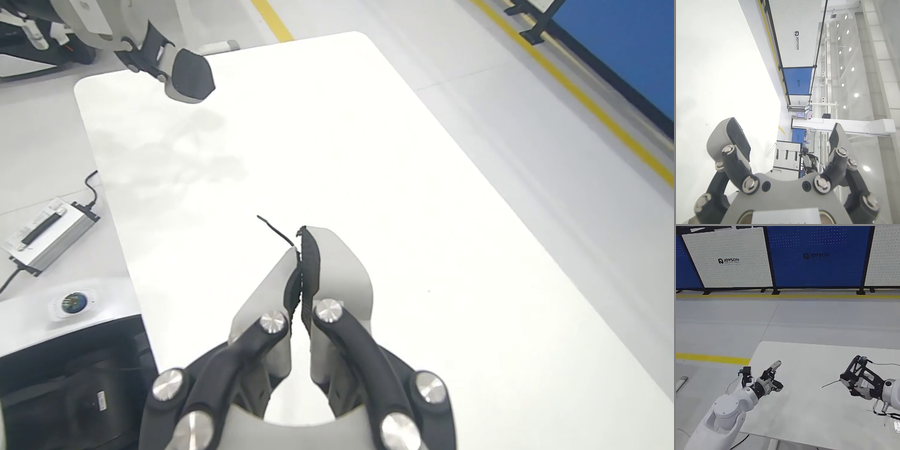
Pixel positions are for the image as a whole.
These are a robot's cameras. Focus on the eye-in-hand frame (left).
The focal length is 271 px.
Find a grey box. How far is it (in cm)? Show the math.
Location: (48, 237)
Opposite edges: (35, 217), (65, 250)
Apparent span = √((65 − 35)² + (250 − 217)²) = 45 px
Physical span ≈ 15.6 cm
Depth = focal length × physical span ÷ apparent span = 271 × 15.6 ÷ 45 = 93.9 cm
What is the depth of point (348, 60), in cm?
54.7
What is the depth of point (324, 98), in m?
0.498
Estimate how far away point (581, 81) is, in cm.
157.9
